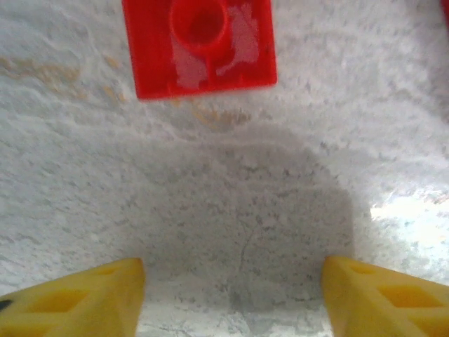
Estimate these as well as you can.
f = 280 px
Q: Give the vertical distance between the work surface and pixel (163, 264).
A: Its height is 0 mm.
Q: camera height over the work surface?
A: It's 86 mm up.
